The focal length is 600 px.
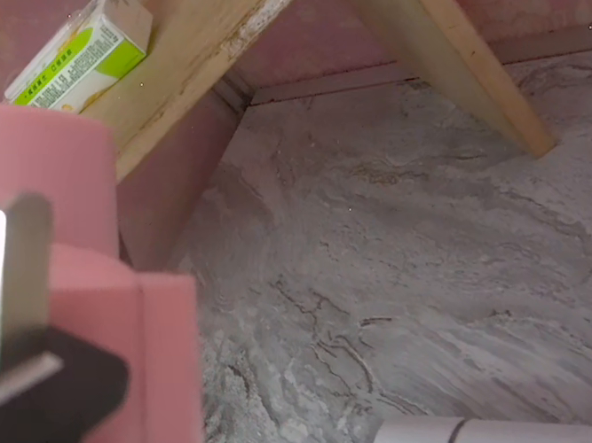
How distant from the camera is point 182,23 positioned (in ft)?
1.339

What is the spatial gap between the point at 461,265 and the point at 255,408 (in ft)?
0.573

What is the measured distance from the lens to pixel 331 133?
2.025ft

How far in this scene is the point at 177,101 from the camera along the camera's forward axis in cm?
35.6

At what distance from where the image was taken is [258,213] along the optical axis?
0.619 m

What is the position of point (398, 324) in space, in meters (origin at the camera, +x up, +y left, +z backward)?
(-0.066, -0.063, -0.463)

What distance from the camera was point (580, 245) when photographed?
1.402ft

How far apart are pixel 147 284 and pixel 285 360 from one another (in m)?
0.427

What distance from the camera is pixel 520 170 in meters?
0.479

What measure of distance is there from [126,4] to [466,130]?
270 mm

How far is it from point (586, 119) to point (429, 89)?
0.130 meters

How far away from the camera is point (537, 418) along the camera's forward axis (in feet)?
1.262

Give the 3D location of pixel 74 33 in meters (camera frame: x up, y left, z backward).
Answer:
(0.126, 0.152, -0.401)

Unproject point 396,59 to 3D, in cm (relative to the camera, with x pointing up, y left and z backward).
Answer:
(14.0, -8.2, -62.3)

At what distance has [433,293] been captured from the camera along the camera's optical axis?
18.14 inches

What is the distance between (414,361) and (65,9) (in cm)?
48.1

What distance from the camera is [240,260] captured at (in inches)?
23.48
